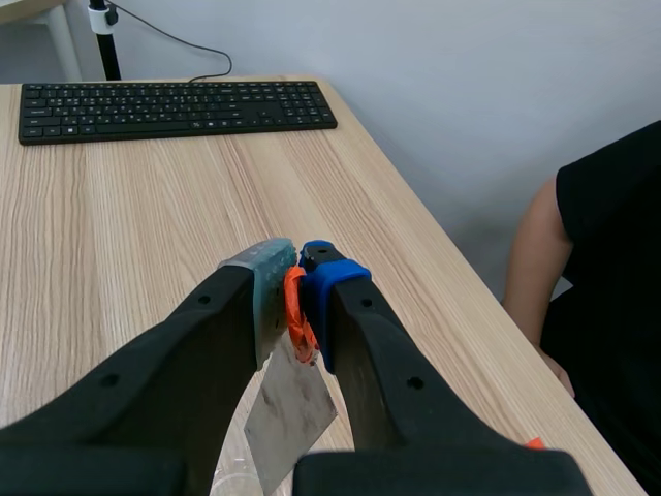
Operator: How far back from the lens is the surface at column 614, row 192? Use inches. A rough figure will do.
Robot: 20 inches.
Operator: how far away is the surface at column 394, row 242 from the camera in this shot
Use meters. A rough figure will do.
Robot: 0.50 meters.
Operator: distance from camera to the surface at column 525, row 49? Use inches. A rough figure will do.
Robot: 24 inches.
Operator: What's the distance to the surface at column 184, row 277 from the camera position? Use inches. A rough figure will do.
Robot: 16 inches.
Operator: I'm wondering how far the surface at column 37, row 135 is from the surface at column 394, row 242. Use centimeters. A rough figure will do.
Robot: 45 centimeters.
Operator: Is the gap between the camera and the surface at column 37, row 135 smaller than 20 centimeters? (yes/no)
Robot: No.
